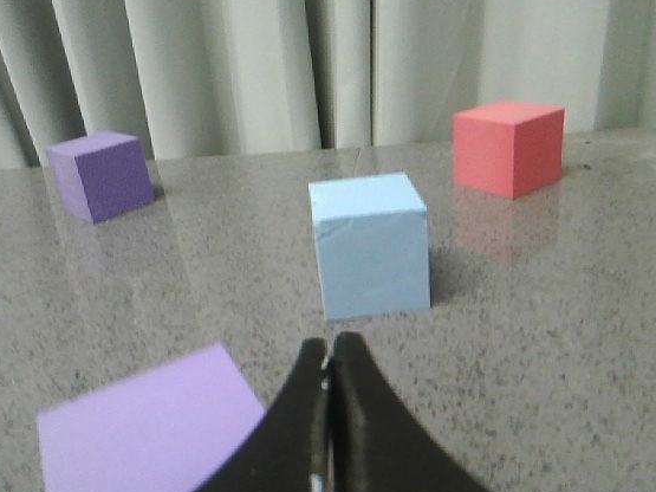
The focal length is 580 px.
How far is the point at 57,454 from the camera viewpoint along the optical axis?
16.8 cm

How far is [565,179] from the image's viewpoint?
0.479m

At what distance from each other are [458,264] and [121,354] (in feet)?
0.673

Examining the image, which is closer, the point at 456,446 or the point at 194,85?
the point at 456,446

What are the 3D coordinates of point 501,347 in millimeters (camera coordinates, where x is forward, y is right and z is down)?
(287, 85, 49)

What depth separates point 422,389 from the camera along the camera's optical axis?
0.874 feet

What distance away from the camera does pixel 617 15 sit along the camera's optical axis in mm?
553

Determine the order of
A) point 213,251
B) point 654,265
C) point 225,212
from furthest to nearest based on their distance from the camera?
point 225,212 → point 213,251 → point 654,265

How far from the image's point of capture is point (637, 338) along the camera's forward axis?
0.283 meters

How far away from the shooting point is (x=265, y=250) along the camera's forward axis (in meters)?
0.417

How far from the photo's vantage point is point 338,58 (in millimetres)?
593

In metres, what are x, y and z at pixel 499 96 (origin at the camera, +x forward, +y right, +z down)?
(0.623, 0.185, -0.161)

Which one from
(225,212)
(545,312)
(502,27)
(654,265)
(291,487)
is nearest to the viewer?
(291,487)

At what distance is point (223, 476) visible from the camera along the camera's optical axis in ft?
0.234

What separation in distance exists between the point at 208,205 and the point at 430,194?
0.193 m

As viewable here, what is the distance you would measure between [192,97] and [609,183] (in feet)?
1.443

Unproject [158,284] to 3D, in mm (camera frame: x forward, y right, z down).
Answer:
(384, -111, 25)

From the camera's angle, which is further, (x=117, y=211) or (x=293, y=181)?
(x=293, y=181)

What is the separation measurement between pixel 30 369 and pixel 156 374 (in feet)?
0.510

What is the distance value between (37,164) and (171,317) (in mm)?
468

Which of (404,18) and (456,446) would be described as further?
(404,18)

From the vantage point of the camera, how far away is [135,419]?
0.581ft

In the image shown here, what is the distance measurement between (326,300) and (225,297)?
0.075 m
